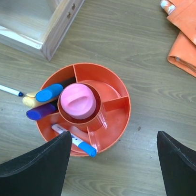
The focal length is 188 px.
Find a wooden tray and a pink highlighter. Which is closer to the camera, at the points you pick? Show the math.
Wooden tray: at (57, 24), depth: about 37.8 cm
Pink highlighter: at (78, 99), depth: about 22.8 cm
Depths: 22.8 < 37.8
Closer: pink highlighter
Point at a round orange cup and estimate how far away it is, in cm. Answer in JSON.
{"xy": [120, 115], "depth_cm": 35.8}
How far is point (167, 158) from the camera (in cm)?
11.9
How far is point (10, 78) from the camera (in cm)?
39.8
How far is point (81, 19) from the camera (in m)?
0.43
